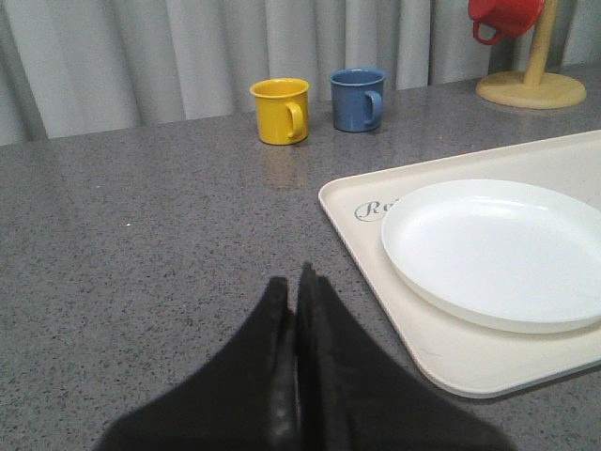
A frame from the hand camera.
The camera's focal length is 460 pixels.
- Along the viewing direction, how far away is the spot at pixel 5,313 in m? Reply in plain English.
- The depth of the spot at pixel 5,313 is 0.357 metres.
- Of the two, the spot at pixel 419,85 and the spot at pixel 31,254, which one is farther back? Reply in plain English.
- Depth comparison of the spot at pixel 419,85 and the spot at pixel 31,254: the farther is the spot at pixel 419,85.
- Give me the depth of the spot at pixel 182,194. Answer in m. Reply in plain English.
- From the viewpoint of this photo, the spot at pixel 182,194 is 0.505 metres away.
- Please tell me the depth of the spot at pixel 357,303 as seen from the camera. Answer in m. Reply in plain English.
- The distance from the camera to the spot at pixel 357,303 is 0.340 metres.
